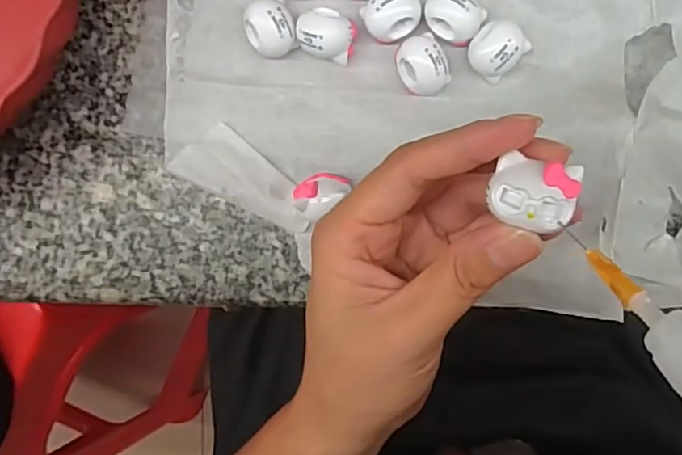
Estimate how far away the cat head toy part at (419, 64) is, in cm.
24.9
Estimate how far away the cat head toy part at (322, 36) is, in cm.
25.1
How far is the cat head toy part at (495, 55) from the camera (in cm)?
24.7
